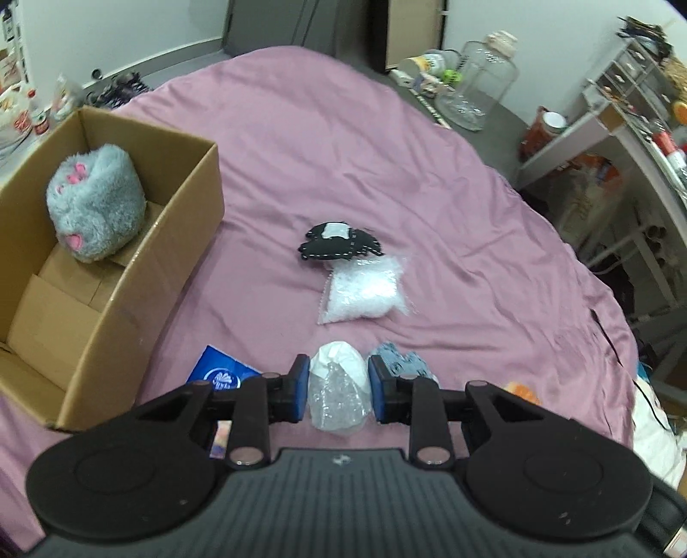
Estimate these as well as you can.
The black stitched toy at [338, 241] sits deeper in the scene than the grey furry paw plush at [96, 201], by 9.0 cm.
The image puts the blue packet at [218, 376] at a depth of 19.7 cm.
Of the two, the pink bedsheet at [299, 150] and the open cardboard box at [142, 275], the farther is the pink bedsheet.
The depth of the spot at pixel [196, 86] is 34.2 cm.
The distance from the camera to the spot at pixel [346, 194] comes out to 32.9 cm.
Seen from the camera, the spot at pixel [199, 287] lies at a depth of 24.1 cm.
